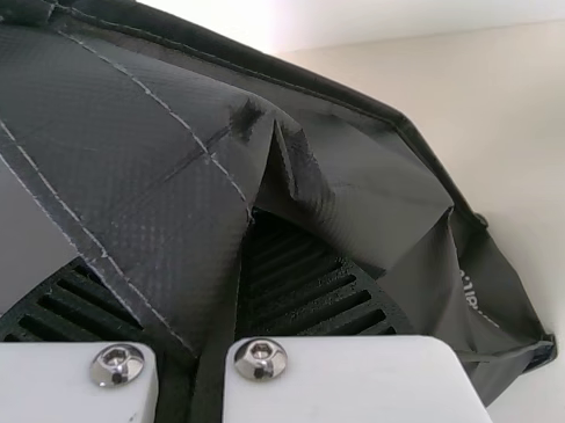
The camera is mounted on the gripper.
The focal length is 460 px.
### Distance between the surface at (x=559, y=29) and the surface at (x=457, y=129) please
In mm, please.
~116 mm.

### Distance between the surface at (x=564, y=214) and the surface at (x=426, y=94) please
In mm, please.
~173 mm.

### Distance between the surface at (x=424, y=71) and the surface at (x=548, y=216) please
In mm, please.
~193 mm.

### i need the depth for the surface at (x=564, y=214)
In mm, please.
~354 mm.

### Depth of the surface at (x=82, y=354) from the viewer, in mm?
~68 mm.

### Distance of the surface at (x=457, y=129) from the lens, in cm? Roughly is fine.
~43 cm.

